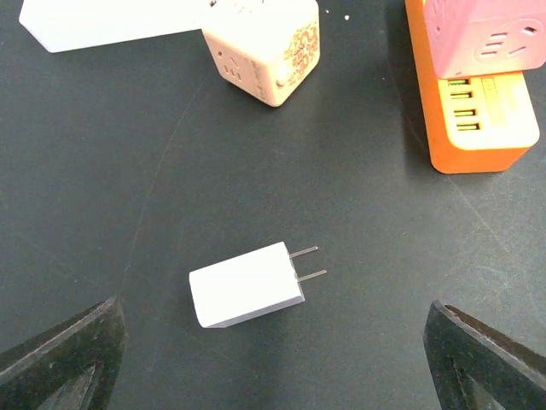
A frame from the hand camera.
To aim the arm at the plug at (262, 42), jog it 10mm to the left and 74mm up.
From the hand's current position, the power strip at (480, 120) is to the right.
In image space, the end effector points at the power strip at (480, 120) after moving up.
